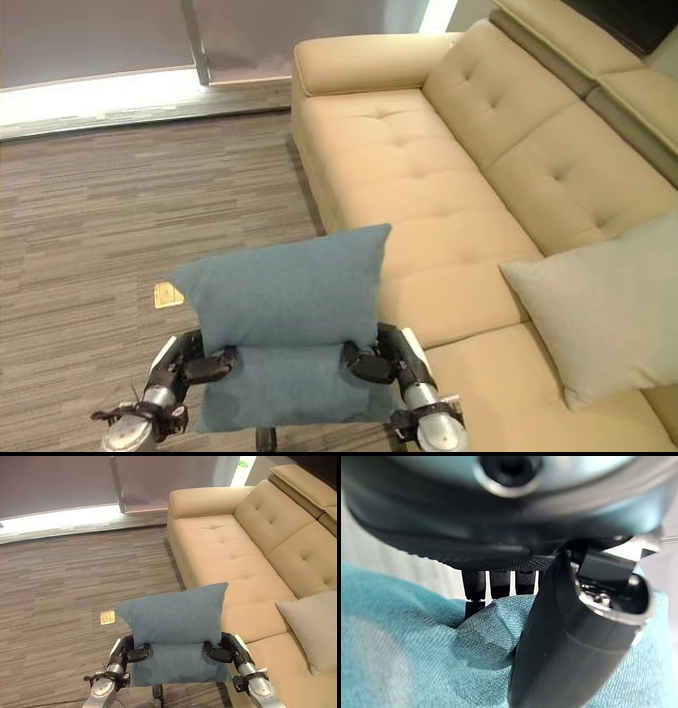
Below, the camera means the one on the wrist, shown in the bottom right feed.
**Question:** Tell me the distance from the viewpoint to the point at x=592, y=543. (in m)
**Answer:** about 0.060 m

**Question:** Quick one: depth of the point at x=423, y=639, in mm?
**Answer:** about 91 mm

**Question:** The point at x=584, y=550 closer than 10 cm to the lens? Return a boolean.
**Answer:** true

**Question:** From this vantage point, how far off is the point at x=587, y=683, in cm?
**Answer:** about 7.1 cm

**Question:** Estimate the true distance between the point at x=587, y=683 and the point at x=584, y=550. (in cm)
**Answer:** about 5.8 cm

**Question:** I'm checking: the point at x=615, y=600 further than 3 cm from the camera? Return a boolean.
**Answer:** true

